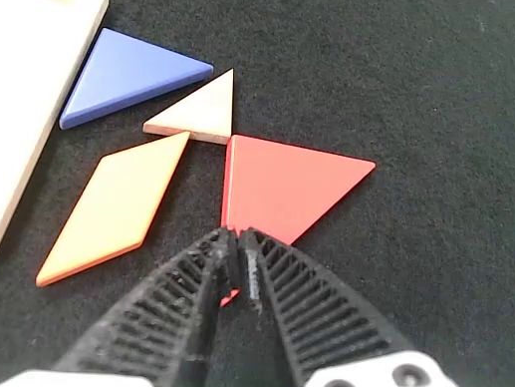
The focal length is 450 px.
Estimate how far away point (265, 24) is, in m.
0.217
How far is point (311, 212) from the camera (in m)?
0.180
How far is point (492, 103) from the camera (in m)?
0.248
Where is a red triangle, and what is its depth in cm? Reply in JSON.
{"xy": [279, 186], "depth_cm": 17.9}
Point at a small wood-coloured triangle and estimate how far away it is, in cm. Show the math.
Pixel: (200, 113)
Edge pixels: (185, 96), (214, 143)
Size in the image = sqrt((214 - 185)^2 + (143 - 96)^2) = 55 px
Real size ≈ 2.2 cm
Depth = focal length * real size / size in the image = 450 * 2.2 / 55 = 18.0 cm
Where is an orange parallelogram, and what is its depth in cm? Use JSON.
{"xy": [116, 206], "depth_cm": 15.7}
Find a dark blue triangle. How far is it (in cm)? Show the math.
Pixel: (126, 78)
Edge pixels: (112, 30), (138, 103)
Size in the image = sqrt((138 - 112)^2 + (103 - 30)^2) = 77 px
Real size ≈ 3.2 cm
Depth = focal length * real size / size in the image = 450 * 3.2 / 77 = 18.7 cm
